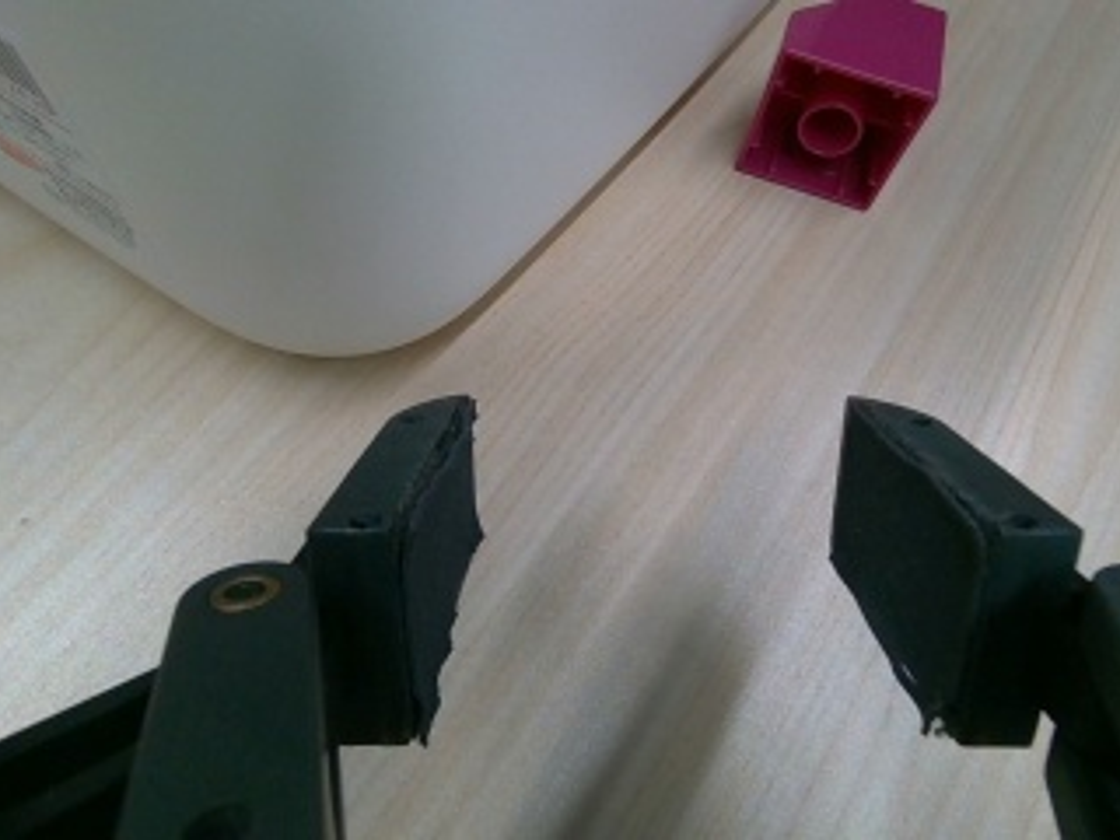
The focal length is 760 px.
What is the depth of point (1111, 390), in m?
0.16
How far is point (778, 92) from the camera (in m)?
0.15
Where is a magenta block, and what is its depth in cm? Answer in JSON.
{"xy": [855, 78], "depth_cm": 14.4}
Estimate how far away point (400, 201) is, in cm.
10.0
